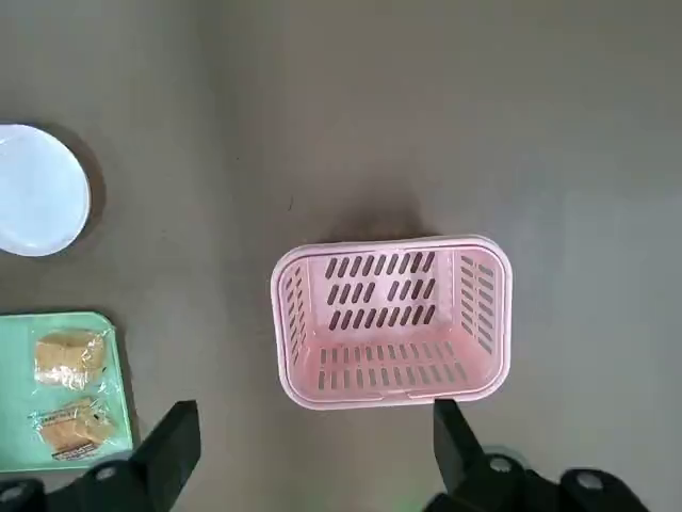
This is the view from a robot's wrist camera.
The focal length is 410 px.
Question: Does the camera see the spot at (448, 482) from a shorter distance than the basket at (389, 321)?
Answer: yes

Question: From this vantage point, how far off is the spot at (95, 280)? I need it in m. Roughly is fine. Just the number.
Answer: 0.62

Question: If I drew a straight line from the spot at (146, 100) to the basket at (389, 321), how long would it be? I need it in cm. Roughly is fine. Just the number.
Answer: 47

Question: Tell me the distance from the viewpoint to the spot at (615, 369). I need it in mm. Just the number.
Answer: 641

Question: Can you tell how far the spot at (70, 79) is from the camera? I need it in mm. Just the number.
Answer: 561

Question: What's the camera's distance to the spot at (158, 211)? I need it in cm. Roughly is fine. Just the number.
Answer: 60

